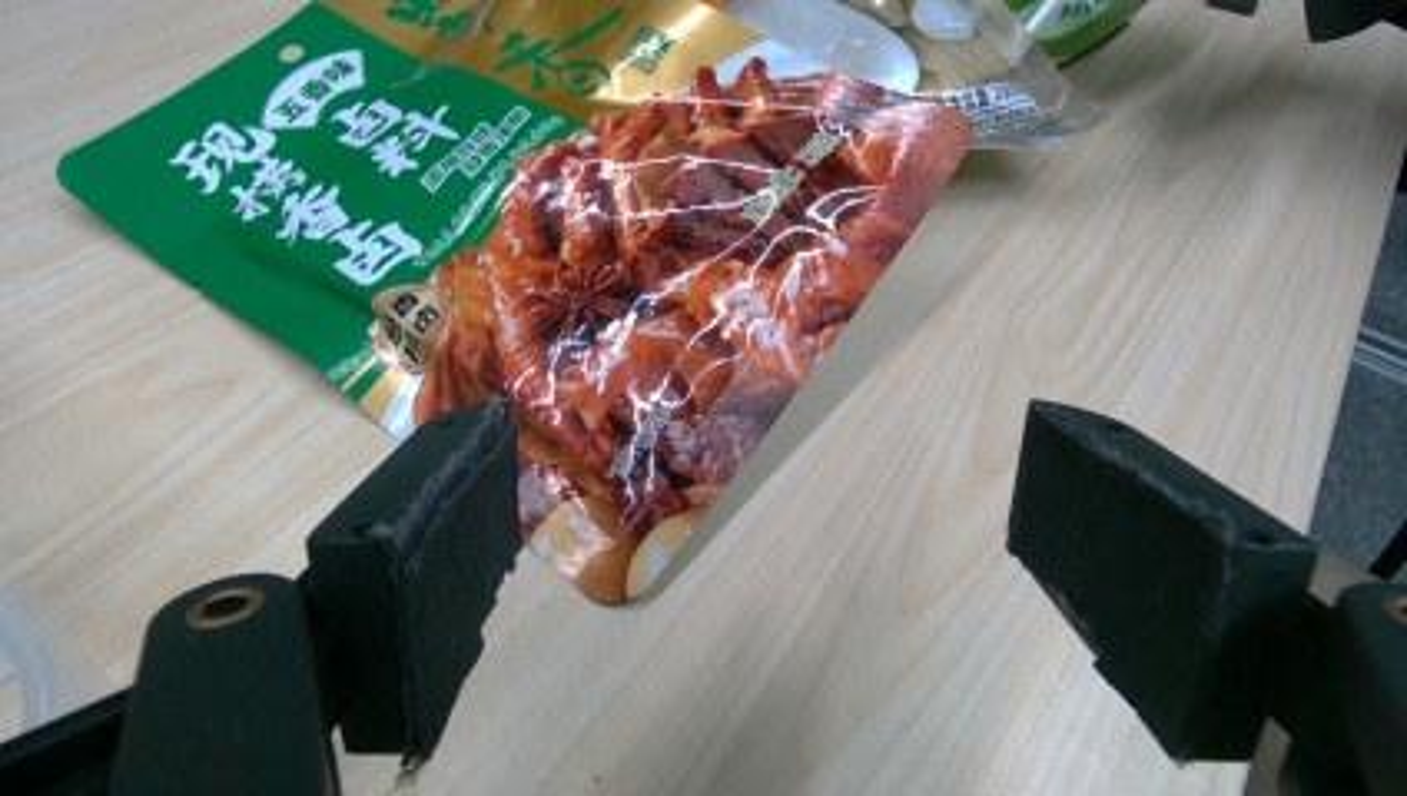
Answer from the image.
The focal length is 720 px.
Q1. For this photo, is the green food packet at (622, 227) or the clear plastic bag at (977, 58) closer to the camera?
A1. the green food packet

